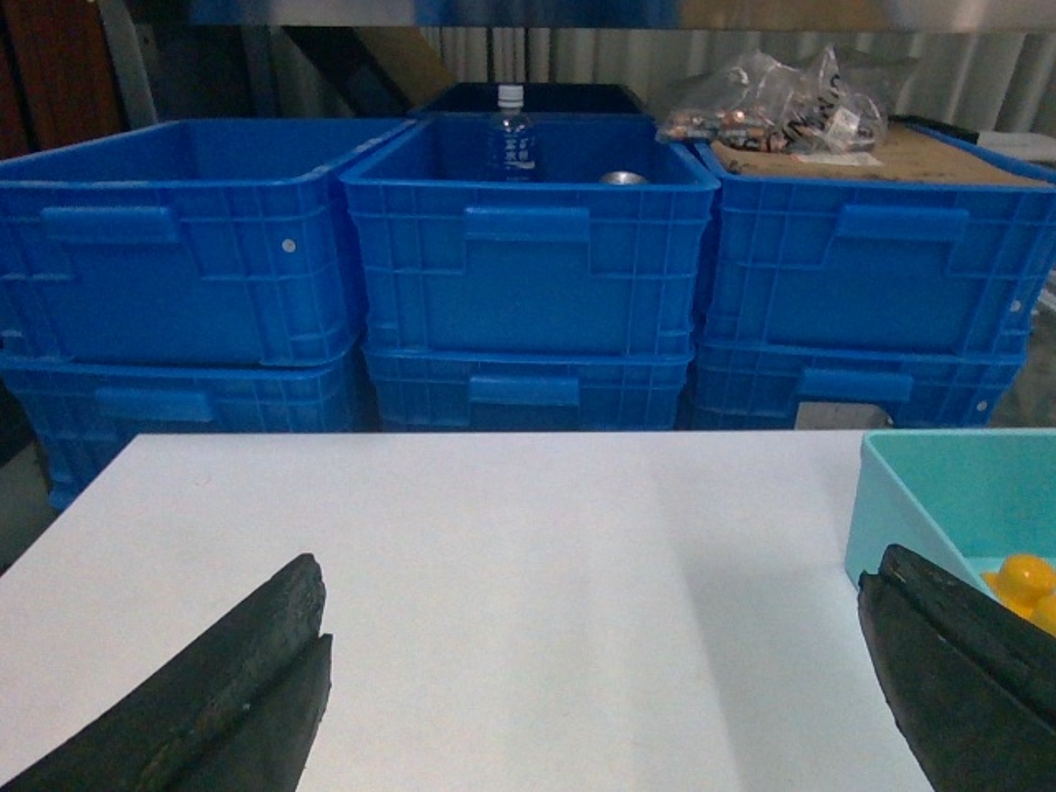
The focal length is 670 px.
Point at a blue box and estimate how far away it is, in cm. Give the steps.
Location: (558, 264)
Opposite edges: (360, 231), (698, 240)
Apparent size = √((698 - 360)² + (240 - 231)²) = 338 px
Real size ≈ 28.7 cm
Depth = focal length · real size / apparent size = 670 · 28.7 / 338 = 56.9 cm
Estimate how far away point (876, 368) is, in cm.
64.7
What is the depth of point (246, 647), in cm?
8.1
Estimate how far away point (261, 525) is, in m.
0.49
